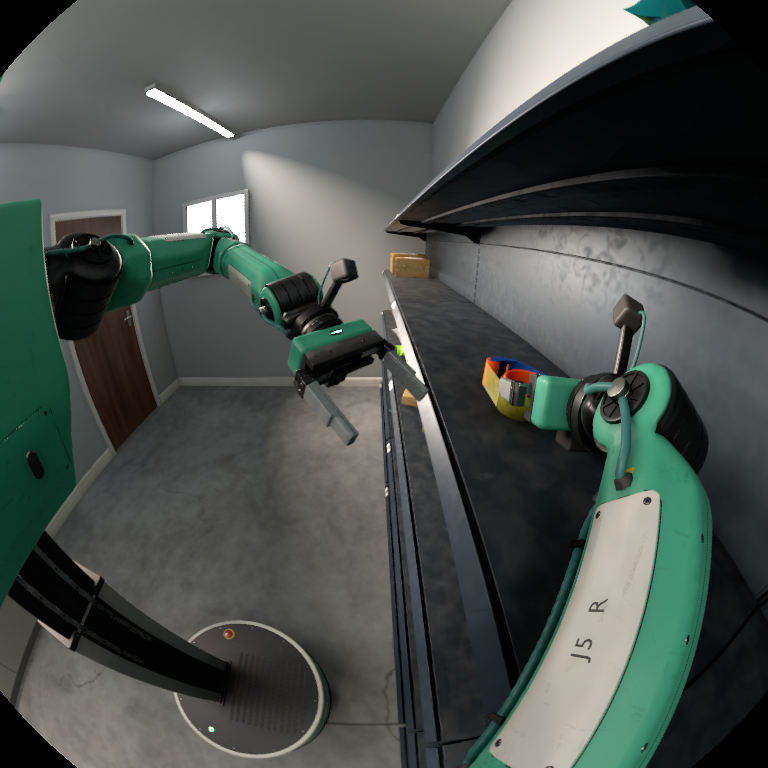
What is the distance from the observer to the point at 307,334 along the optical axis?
331 millimetres

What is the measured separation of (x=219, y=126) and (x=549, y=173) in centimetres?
270.8

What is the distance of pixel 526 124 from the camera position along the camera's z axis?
0.116 m

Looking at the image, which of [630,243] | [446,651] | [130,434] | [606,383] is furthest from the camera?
[130,434]

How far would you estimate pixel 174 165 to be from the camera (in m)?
1.842

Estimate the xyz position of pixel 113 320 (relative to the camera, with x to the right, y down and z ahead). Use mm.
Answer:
(-2385, -560, 1797)

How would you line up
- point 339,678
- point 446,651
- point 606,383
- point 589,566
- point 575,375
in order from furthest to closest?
point 339,678, point 575,375, point 446,651, point 606,383, point 589,566

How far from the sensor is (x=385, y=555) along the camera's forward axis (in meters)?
1.384

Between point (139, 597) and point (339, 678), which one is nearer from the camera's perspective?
point (339, 678)

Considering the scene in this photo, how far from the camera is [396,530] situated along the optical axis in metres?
1.026

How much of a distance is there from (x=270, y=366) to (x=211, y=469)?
52.78 inches

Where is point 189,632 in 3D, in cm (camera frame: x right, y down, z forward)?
(-91.8, 117.3, 82.4)

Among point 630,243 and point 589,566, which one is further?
point 630,243

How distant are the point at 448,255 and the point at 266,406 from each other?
6.774 ft

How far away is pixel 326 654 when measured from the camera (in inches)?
34.61

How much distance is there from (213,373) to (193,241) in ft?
9.633

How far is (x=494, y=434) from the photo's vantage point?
394 millimetres

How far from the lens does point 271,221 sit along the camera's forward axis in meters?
2.257

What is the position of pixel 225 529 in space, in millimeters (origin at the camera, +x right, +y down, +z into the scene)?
(-934, 857, 1427)

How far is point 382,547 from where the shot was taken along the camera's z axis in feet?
4.690

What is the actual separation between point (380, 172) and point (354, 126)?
52.2 centimetres

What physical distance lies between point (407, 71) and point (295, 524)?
2812 millimetres

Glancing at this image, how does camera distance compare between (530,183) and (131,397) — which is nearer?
(530,183)
